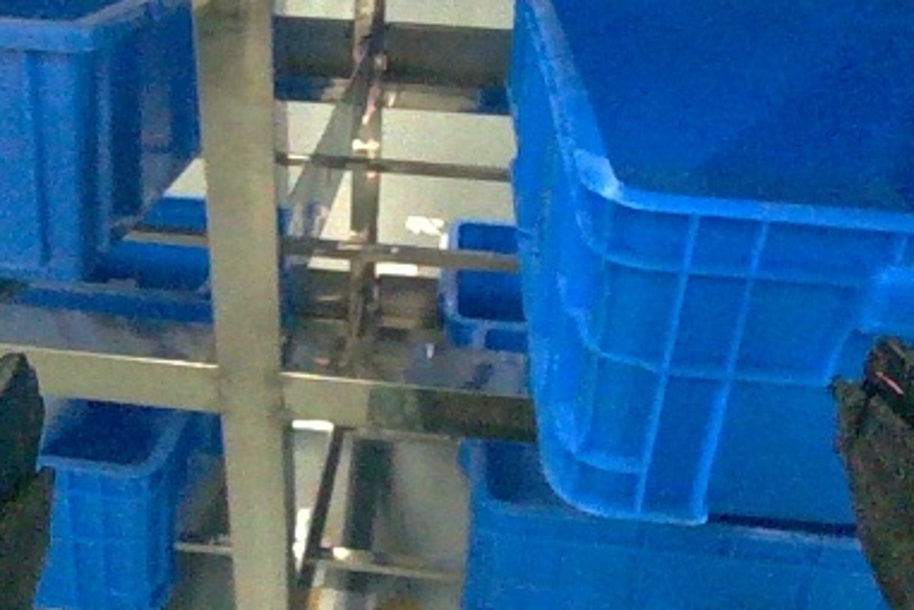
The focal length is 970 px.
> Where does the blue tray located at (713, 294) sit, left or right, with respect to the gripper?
right
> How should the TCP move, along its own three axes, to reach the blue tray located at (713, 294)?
5.2 in to the right, 6.6 in down, 9.0 in forward
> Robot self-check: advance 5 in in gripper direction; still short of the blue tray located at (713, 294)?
yes
